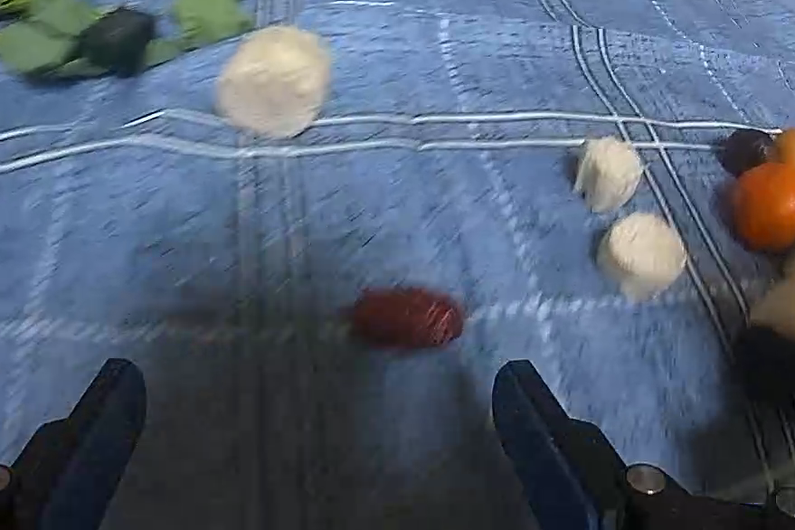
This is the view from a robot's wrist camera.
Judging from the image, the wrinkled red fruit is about 3 centimeters long.
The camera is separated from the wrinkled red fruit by 13 centimeters.
